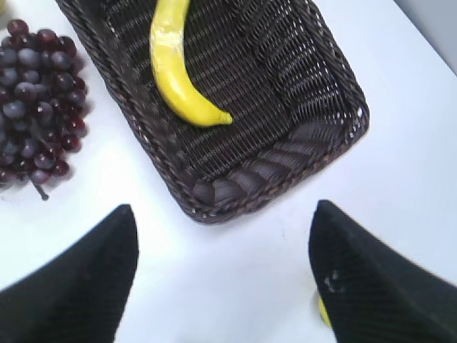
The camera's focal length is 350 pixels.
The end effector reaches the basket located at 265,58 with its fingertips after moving 4.8 centimetres right, 1.4 centimetres up and 28.9 centimetres forward.
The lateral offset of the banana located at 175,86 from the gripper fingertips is 4.5 centimetres left.
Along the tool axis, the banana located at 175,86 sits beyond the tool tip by 24.1 centimetres.
